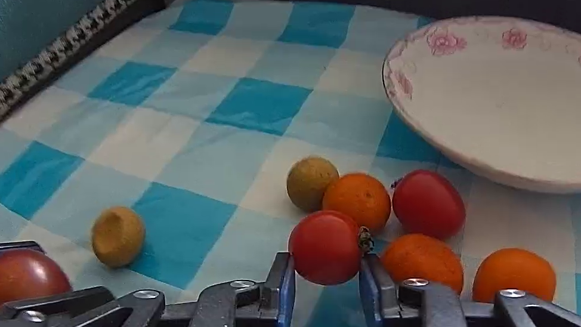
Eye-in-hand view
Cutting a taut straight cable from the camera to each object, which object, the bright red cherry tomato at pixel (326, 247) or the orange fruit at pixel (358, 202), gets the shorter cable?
The bright red cherry tomato.
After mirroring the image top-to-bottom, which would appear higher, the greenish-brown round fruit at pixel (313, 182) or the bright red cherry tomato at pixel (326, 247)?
The bright red cherry tomato.
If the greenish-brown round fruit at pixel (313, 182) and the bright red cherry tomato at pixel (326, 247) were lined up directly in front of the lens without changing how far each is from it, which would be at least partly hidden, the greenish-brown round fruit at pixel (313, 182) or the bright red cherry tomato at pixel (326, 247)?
The greenish-brown round fruit.
